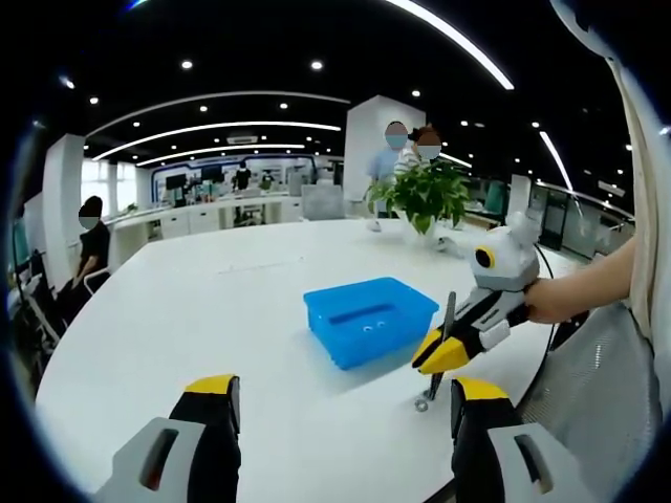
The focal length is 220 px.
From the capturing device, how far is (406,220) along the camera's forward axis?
0.785 m

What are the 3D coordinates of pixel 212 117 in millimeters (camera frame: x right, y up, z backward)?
(-2827, 3215, -3090)

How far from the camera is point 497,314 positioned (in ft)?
0.581

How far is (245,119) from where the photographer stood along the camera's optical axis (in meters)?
3.465

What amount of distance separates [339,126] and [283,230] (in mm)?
4504

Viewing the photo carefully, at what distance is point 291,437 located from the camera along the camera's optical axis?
0.526 ft

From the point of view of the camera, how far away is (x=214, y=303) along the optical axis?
0.363 m

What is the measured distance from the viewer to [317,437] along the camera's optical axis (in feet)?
0.537

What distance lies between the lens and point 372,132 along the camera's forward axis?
109.19 inches

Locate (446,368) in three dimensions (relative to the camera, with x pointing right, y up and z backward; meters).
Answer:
(0.093, -0.091, -0.182)

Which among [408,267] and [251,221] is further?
[251,221]

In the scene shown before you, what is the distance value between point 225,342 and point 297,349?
109 mm

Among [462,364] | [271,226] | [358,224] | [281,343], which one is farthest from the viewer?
[358,224]

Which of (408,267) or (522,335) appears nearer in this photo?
(522,335)

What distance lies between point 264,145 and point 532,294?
18.026 feet

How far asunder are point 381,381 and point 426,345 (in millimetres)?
71

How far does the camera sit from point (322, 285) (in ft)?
1.521
